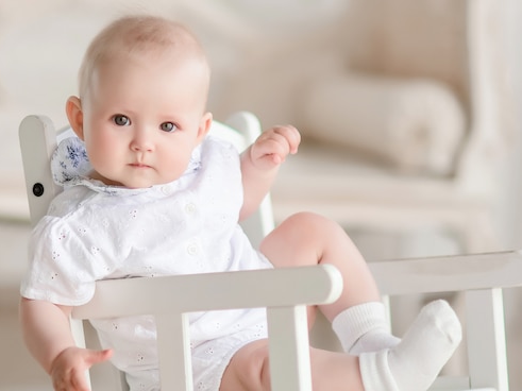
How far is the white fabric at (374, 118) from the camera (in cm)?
362.6
